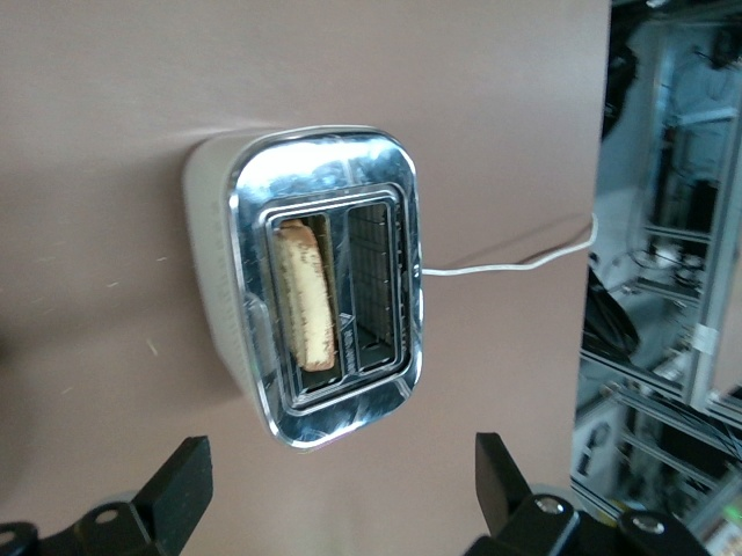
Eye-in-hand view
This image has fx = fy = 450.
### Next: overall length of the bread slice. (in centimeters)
11

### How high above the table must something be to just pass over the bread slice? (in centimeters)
21

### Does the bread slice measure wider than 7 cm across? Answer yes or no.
No.

